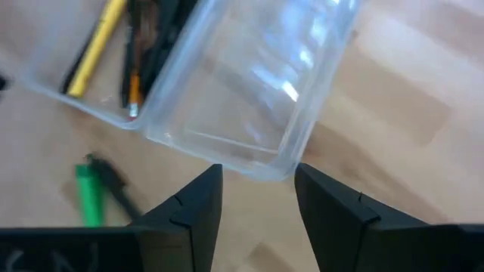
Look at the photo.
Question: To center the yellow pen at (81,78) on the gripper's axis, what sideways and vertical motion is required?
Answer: Left: 0.160 m, then up: 0.025 m

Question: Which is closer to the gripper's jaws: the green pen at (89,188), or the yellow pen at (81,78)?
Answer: The green pen

